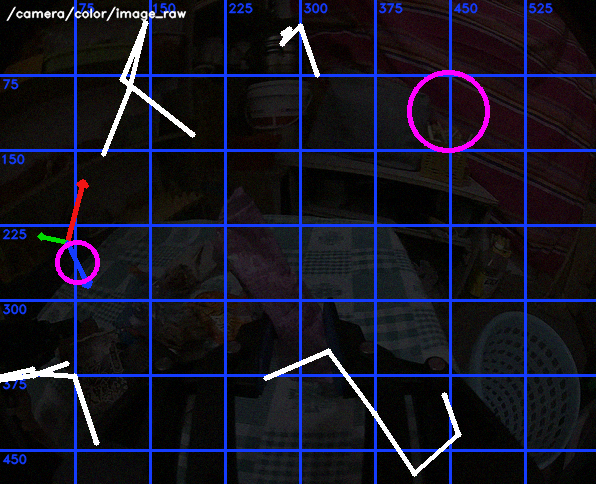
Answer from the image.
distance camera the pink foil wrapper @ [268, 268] About 0.11 m.
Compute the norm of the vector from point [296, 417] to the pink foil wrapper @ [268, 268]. Roughly 0.16 m in a straight line.
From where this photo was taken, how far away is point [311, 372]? Roughly 0.13 m from the viewpoint.
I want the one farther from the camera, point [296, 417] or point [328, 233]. Point [328, 233] lies farther out.
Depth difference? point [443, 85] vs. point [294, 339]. 0.55 m farther.
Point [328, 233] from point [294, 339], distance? I get 0.36 m.
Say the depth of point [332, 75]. About 0.71 m.
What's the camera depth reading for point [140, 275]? Roughly 0.25 m.
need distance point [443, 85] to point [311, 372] About 1.11 m apart.
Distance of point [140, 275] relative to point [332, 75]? That's roughly 0.90 m.
